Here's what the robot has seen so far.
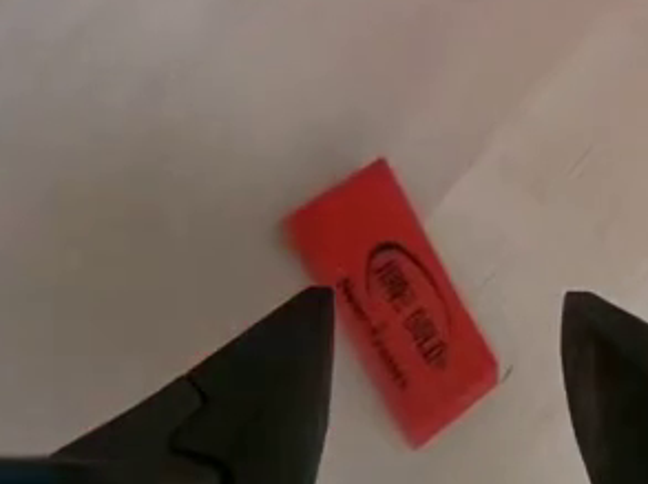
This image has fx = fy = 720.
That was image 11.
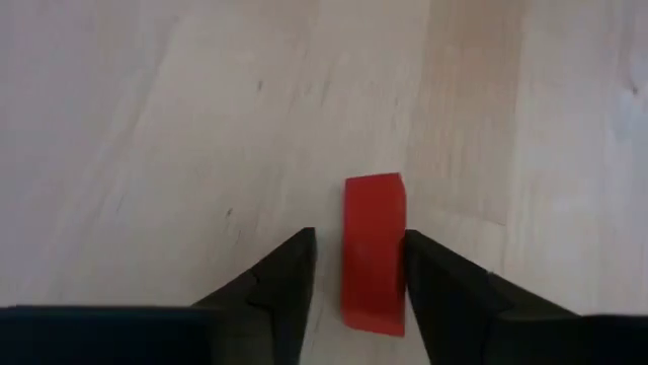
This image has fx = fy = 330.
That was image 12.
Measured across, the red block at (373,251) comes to 1.9 cm.
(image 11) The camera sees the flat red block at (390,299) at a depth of 11.9 cm.
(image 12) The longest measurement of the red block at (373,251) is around 4.9 cm.
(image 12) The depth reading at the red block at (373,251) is 10.2 cm.
